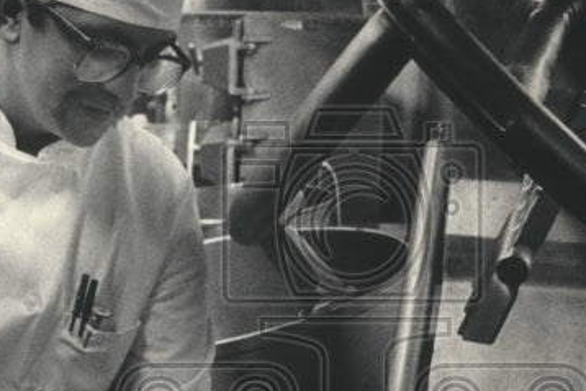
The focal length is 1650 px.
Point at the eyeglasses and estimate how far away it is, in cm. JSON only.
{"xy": [118, 56], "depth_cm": 191.2}
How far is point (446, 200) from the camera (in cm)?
238.4
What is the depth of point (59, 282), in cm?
211.0
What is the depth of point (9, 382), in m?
2.136
